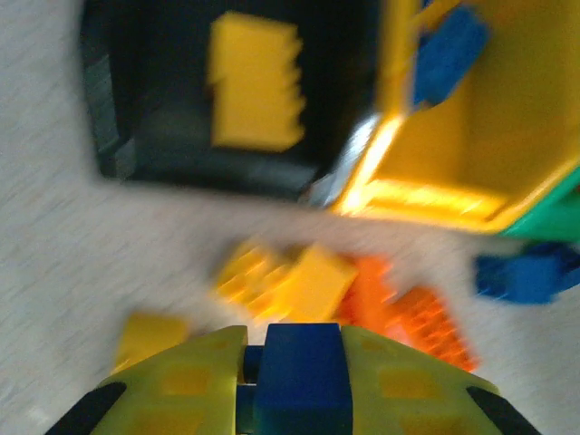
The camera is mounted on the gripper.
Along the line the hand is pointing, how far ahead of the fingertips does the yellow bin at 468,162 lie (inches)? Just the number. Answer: 7
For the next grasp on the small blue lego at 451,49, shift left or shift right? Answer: right
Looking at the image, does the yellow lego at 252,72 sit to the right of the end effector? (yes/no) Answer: No.
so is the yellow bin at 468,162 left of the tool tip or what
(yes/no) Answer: No.
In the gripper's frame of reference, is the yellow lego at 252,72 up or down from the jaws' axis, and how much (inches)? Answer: up: 2
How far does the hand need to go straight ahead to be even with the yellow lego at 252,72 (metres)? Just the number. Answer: 0.13
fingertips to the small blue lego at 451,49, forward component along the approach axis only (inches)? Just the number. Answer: 7
